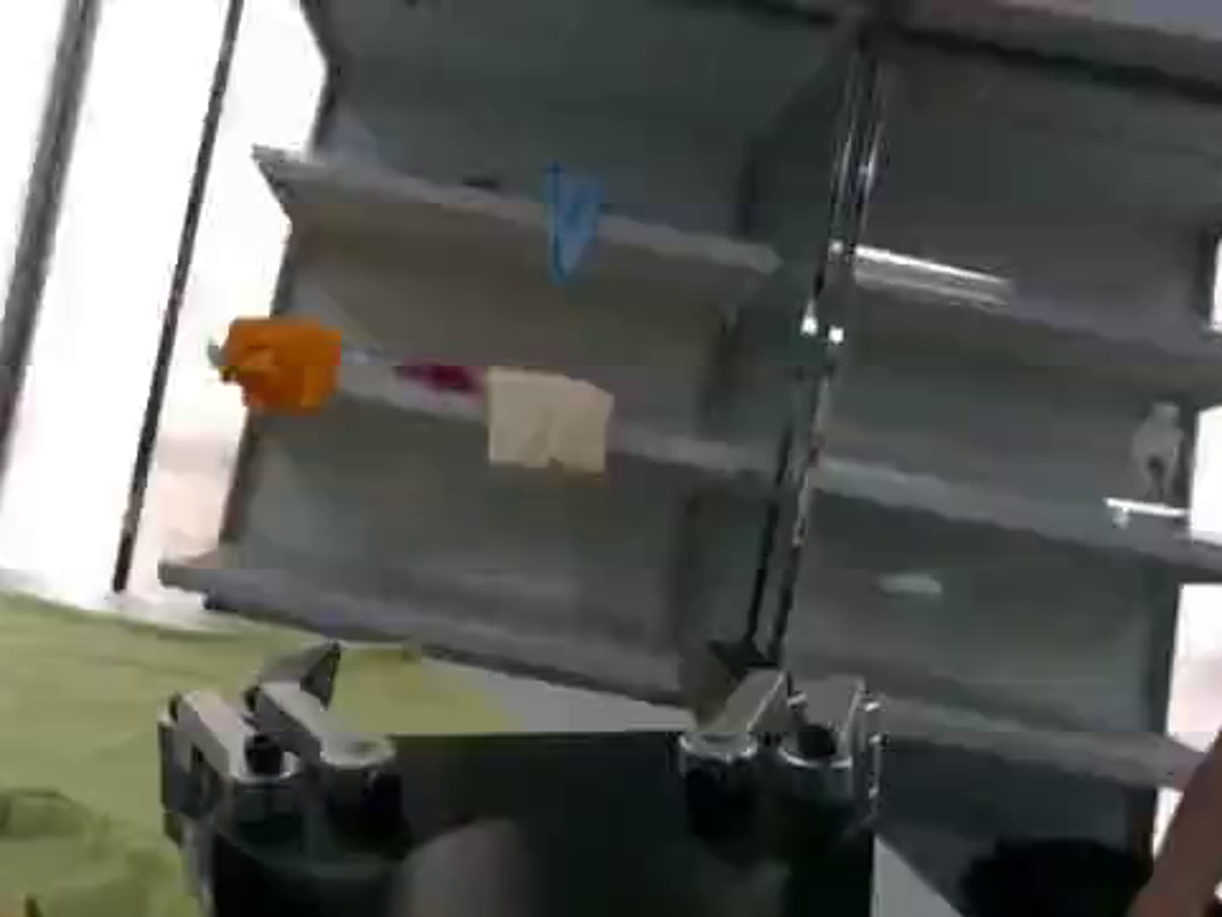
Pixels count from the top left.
Please work out how wide the cloth near (547,407) is. (in m) Round it. Answer in a sentence.
The span of the cloth near (547,407) from edge to edge is 0.2 metres.

Tell me the distance from the viewpoint to the cloth near (547,407). (in m) Round it. Answer in a sentence.
The distance between the lens and the cloth near (547,407) is 1.3 metres.

